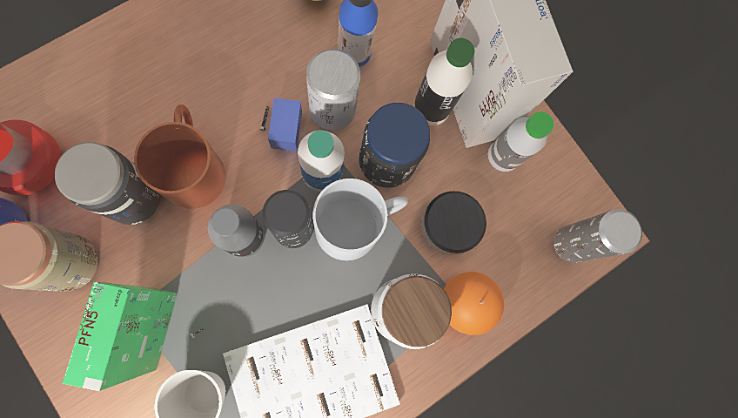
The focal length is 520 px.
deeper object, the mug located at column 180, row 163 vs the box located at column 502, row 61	mug
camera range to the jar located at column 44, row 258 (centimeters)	56.3
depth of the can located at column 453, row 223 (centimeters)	70.2
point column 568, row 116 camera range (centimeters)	154.3
